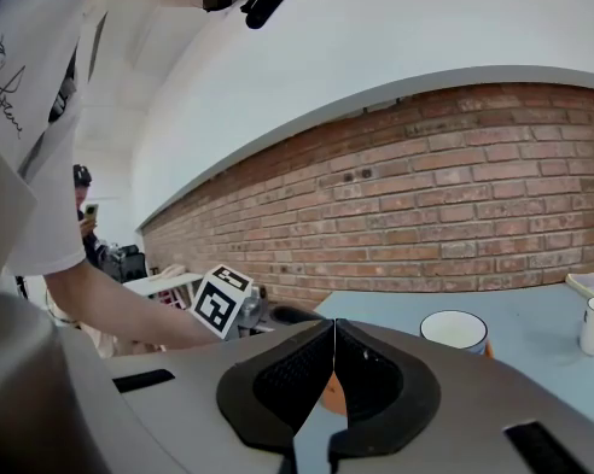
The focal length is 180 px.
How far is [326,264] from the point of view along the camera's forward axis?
733mm

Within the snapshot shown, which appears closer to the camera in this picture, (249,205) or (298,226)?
(298,226)

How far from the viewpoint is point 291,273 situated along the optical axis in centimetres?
85.7

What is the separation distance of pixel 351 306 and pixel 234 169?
0.938 meters

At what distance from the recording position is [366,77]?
1.321 ft

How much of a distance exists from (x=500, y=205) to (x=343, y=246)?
551 millimetres

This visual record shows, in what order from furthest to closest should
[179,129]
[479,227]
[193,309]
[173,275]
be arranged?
[173,275] → [179,129] → [479,227] → [193,309]

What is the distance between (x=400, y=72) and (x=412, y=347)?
2.019 ft

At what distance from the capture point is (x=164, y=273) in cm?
156.2

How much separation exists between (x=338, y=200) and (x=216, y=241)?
92.9 cm

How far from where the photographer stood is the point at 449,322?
0.159 metres

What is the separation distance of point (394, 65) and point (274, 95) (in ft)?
1.474

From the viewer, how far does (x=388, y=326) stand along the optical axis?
0.414 meters

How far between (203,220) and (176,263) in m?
0.939

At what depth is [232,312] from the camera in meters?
0.222

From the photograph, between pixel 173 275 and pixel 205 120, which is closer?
pixel 205 120

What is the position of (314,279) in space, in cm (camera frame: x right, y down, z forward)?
(7.3, 18.3, 78.1)

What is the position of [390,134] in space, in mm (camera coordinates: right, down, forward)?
(300, -346, 507)

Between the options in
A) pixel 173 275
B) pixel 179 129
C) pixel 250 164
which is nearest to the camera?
pixel 250 164

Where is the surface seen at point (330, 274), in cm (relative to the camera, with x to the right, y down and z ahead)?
(13.2, 15.4, 72.9)

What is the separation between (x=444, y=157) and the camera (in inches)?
16.36

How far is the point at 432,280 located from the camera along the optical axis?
0.489 metres

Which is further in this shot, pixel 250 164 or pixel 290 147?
pixel 250 164
